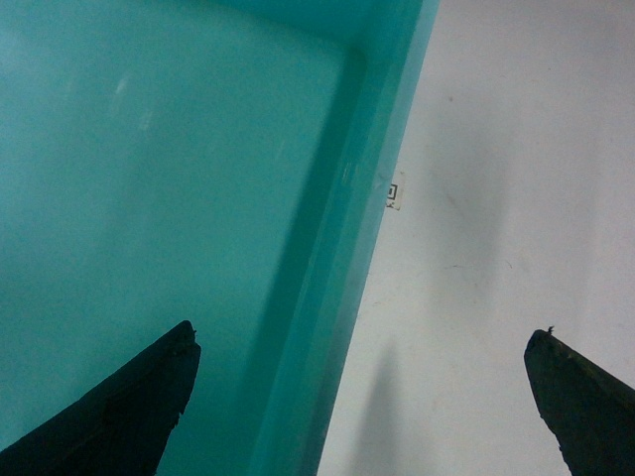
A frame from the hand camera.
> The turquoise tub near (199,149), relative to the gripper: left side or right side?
I'm going with left.
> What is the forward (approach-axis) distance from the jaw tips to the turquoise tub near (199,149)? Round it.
Something like 4 inches.
